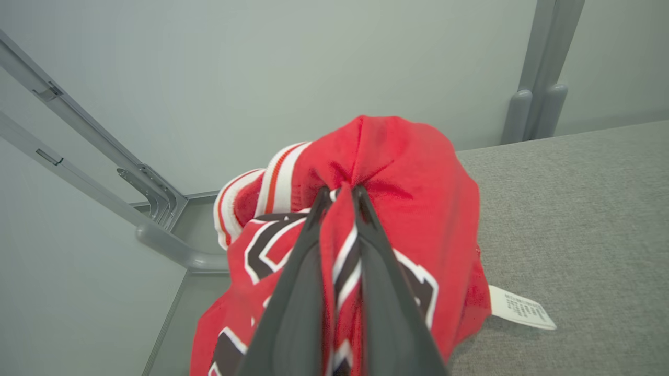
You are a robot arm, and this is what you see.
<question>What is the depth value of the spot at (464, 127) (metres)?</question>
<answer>0.553</answer>
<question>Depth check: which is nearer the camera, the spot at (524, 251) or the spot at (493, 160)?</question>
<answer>spot at (524, 251)</answer>
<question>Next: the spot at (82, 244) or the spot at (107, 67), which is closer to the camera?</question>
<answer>spot at (82, 244)</answer>
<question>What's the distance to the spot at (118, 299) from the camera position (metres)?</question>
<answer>0.461</answer>
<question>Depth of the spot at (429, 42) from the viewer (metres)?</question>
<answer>0.435</answer>
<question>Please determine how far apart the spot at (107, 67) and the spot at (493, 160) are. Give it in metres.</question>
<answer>0.738</answer>
